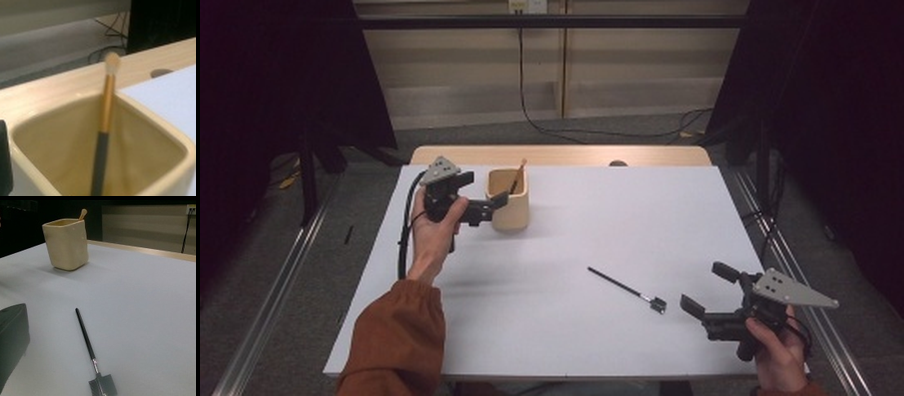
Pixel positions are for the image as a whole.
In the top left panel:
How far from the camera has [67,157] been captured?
0.672 ft

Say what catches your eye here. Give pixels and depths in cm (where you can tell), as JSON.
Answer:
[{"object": "gold-and-black makeup brush", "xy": [104, 131], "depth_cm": 19.0}, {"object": "cream square cup", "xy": [102, 190]}]

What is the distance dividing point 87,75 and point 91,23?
1589 mm

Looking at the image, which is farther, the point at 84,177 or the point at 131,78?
the point at 131,78

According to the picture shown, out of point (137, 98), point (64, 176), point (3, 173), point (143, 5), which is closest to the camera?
point (3, 173)

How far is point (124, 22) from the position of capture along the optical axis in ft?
6.661

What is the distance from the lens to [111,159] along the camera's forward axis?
0.223 meters

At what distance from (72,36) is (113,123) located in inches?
69.17

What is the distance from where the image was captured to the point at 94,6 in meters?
1.712

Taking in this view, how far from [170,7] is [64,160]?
1.353 m

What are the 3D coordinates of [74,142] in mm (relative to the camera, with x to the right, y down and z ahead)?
(-15, 28, 203)

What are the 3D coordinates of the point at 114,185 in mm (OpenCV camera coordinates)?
(13, 65, 231)

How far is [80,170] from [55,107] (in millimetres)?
58

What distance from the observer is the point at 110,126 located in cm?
19.3

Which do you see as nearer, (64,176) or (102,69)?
(64,176)

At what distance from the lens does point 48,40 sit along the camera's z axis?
180.5 centimetres

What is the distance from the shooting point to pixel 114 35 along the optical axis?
2093 millimetres

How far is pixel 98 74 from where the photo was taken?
476 millimetres
